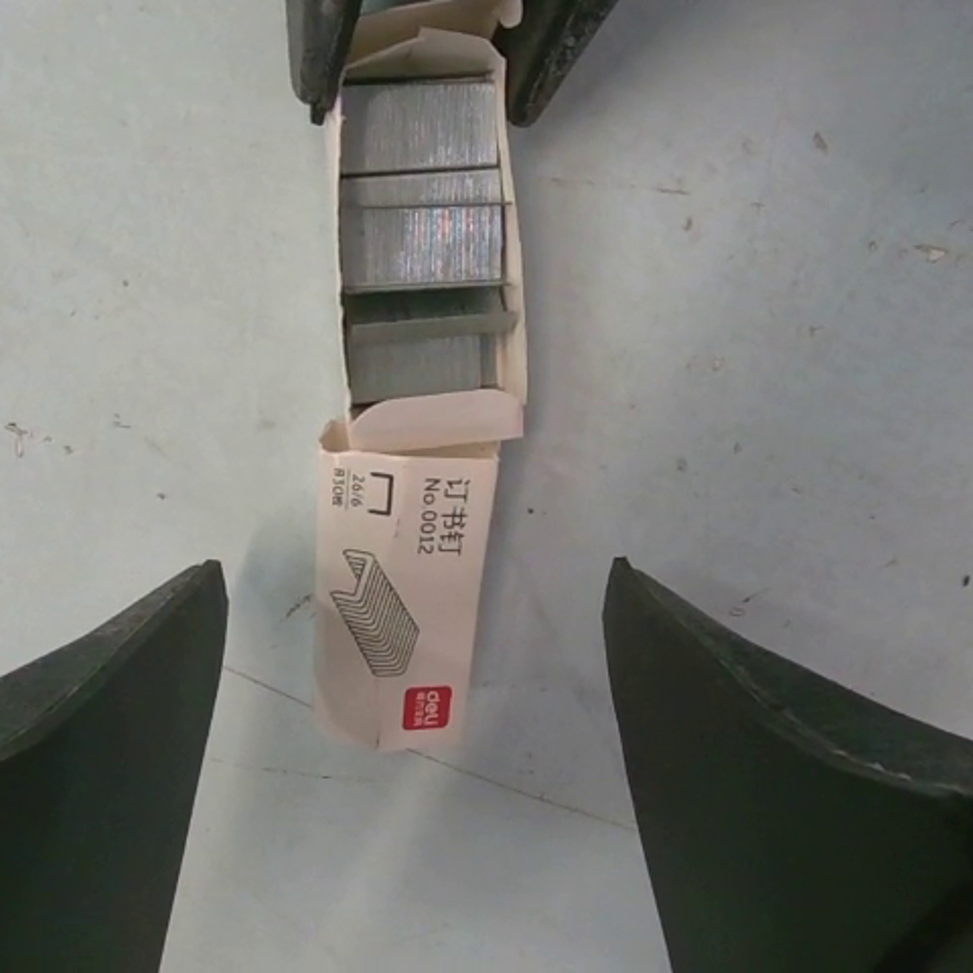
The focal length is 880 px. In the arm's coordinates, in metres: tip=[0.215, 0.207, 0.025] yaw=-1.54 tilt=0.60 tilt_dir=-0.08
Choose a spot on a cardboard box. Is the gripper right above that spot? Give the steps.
Cardboard box: at (410, 446)
Going straight down, the gripper lands at: (411, 585)
Offset right in the picture ≈ 0.000 m
Offset up in the picture ≈ 0.025 m
Picture right, in the arm's axes = (cos(yaw), sin(yaw)) = (cos(-1.54), sin(-1.54)) = (0.031, -1.000)
Picture up, in the arm's axes = (-sin(yaw), cos(yaw)) = (1.000, 0.031)
Move = offset right × picture right + offset up × picture up = 0.000 × (0.031, -1.000) + 0.025 × (1.000, 0.031) = (0.025, 0.001) m
Target = tip + move = (0.215, 0.207) + (0.025, 0.001) = (0.240, 0.208) m
Distance to move = √(0.025² + 0.001²) = 0.025 m
Lined up (within 0.02 m)? 0.025 ≥ 0.02, so no
